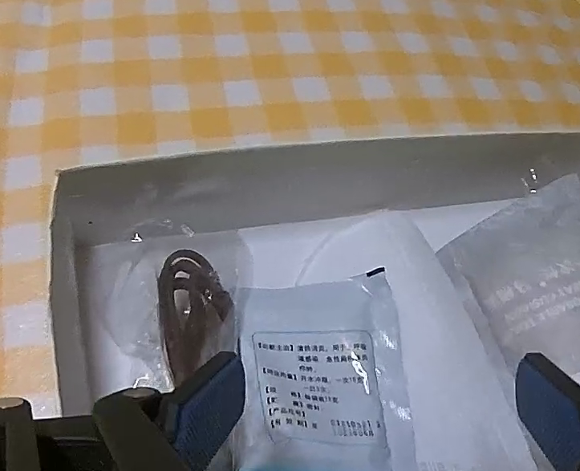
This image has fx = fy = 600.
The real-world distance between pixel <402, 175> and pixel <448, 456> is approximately 12.5 cm.
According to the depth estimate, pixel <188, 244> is 25.4 cm from the camera.
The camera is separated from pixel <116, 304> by 23.7 cm.
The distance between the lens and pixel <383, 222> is 27.4 cm.
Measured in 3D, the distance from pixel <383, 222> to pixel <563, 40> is 25.9 cm.
